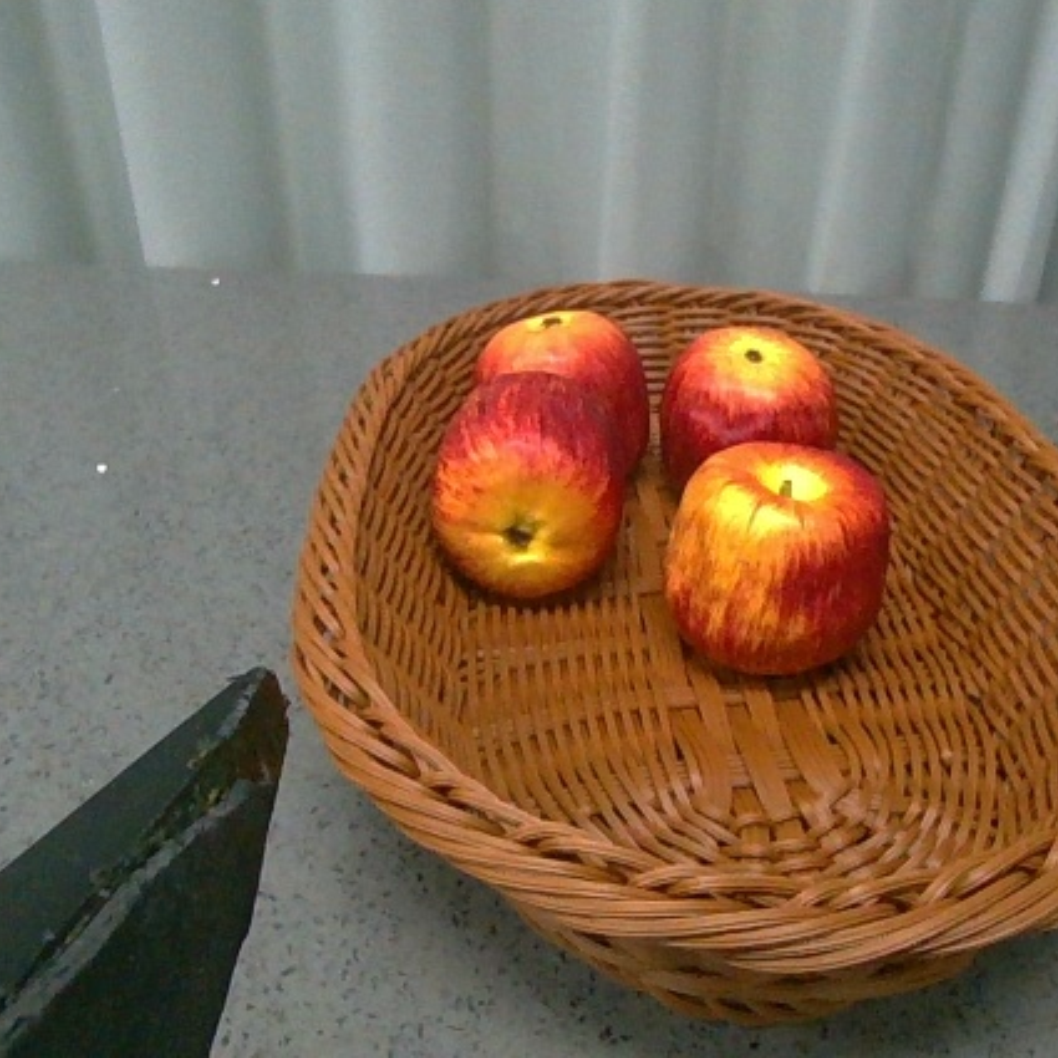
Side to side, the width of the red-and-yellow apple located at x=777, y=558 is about seven centimetres.
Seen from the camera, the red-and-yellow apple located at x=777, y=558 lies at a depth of twenty-eight centimetres.
